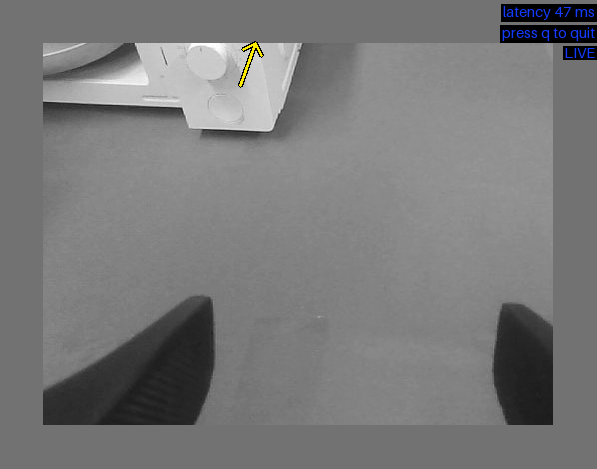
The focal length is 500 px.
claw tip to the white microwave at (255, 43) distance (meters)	0.380
